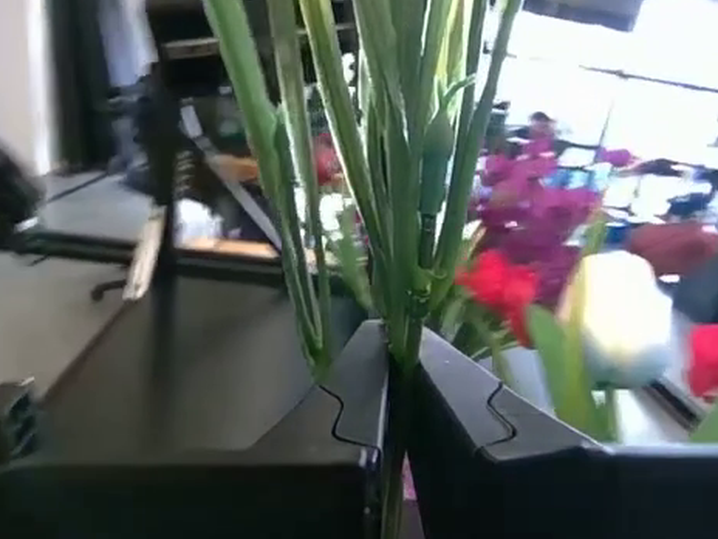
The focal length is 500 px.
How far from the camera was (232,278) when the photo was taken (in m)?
0.799

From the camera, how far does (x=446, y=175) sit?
92mm

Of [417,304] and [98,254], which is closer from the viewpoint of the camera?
[417,304]

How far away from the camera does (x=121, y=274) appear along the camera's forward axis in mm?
747

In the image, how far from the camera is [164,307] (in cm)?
67.3

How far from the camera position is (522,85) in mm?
3981

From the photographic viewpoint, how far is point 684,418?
0.641m

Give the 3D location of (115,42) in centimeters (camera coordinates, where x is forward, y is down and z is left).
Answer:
(359.1, -164.7, 177.1)

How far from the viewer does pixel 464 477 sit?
0.216ft

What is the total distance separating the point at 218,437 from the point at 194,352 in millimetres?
147

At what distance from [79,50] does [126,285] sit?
3705mm

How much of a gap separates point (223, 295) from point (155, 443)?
1.022ft

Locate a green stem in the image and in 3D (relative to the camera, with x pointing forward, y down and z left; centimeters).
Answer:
(406, 189), at (9.1, -1.4, -0.8)

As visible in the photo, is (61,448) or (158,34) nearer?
(158,34)

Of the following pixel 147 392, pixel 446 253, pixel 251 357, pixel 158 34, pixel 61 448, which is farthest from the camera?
pixel 251 357

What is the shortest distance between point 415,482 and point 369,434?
0.113 ft

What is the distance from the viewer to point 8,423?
1.329 feet

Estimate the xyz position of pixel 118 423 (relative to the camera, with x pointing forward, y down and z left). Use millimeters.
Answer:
(464, 143, 224)
